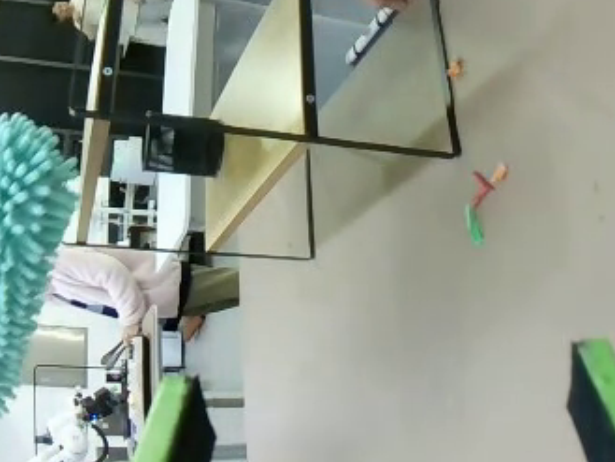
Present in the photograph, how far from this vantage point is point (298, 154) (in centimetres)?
61.3

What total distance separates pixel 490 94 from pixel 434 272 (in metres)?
0.19

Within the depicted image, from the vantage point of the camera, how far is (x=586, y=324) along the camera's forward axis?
1.515 ft

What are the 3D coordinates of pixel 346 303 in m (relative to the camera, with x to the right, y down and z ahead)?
(0.050, 0.095, 0.866)

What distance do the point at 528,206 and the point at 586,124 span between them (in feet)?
0.30

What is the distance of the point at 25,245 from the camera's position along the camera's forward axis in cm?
48.5

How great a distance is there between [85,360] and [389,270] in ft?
19.05

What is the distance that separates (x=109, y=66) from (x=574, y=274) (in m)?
0.40

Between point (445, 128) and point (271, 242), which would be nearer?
point (445, 128)

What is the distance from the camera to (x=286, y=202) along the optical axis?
1.10m

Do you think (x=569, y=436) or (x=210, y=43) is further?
(x=210, y=43)

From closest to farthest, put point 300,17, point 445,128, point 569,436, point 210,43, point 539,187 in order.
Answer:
1. point 569,436
2. point 539,187
3. point 300,17
4. point 445,128
5. point 210,43

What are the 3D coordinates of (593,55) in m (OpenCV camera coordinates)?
(0.213, -0.129, 0.457)

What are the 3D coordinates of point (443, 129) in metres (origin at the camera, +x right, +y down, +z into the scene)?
(0.137, -0.101, 0.662)

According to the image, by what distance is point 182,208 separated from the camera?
219.3 cm

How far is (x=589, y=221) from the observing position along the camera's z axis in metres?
0.46

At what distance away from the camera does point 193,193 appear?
2.15 metres

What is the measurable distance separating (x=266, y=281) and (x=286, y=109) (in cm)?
60.1

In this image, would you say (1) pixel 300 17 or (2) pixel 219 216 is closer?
(1) pixel 300 17

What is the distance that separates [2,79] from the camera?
593.0 centimetres

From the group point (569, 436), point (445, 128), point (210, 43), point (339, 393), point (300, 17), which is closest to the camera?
point (569, 436)

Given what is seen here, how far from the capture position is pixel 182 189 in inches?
87.36

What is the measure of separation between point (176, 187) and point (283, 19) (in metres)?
1.68
